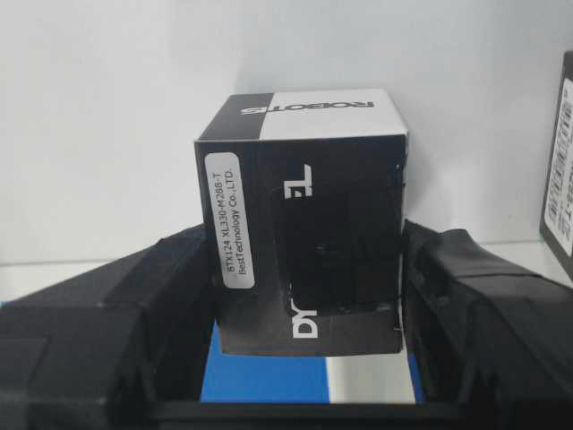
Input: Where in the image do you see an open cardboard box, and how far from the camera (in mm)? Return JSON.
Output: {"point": null, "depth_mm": null}
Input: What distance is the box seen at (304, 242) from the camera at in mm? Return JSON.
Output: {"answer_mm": 132}
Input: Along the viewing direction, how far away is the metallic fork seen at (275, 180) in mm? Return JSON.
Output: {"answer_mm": null}
